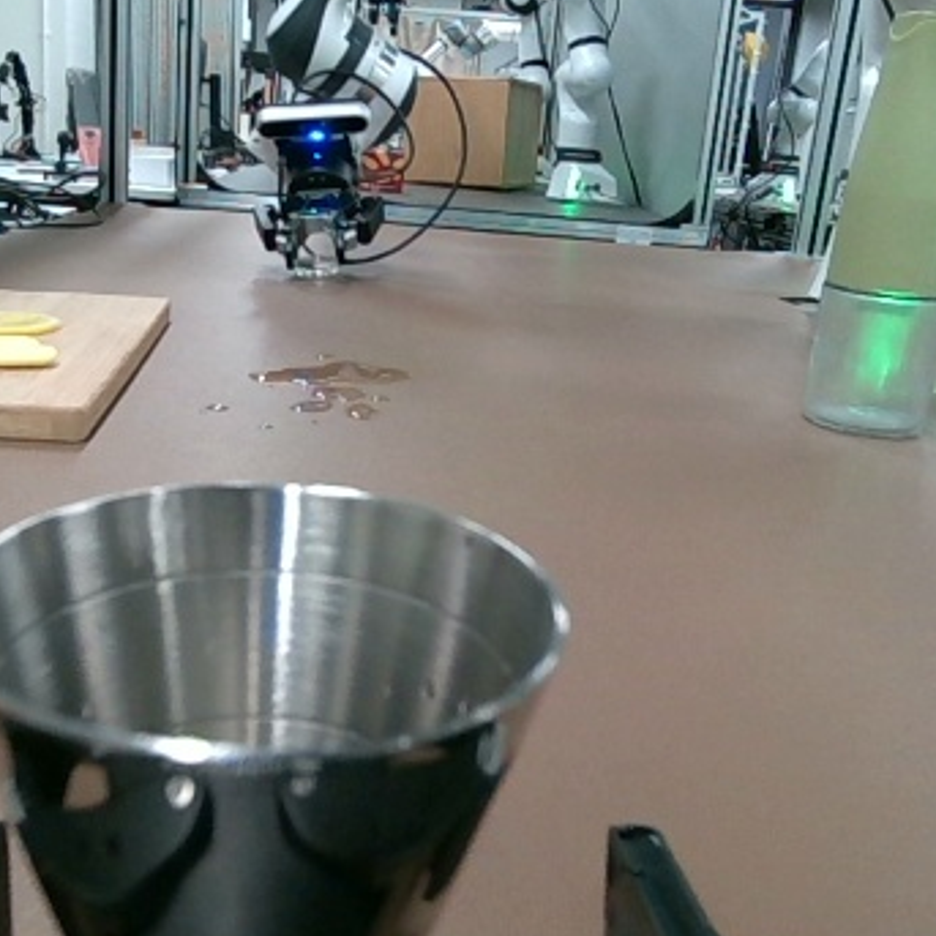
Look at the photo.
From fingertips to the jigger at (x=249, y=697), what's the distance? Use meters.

0.079m

